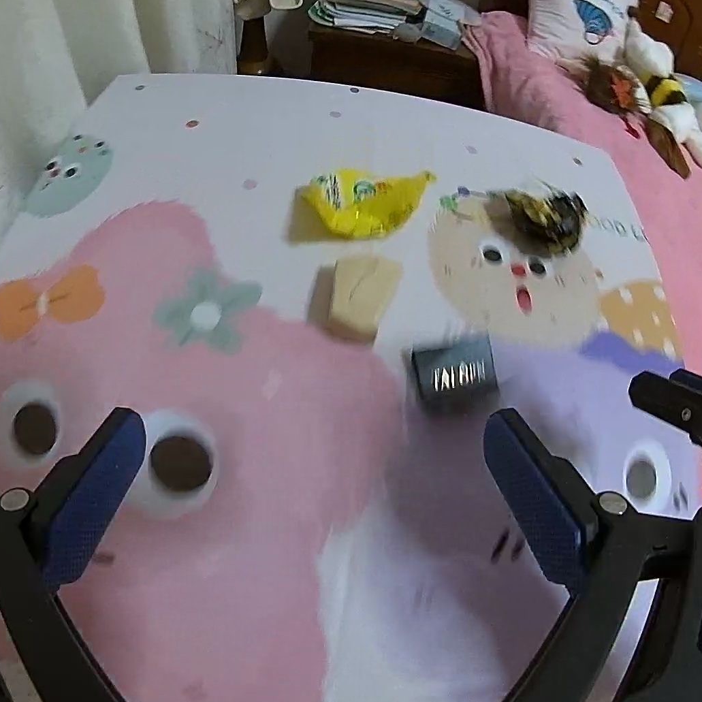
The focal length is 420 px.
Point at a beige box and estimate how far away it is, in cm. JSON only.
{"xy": [356, 299], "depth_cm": 27.3}
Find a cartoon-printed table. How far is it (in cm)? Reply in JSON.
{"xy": [244, 517], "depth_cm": 22.3}
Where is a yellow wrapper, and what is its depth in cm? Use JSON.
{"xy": [359, 203], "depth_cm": 32.0}
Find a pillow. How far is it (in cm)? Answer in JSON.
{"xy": [577, 6], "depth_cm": 74.0}
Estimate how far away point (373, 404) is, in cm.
26.3
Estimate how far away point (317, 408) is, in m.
0.26
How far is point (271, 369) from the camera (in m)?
0.27
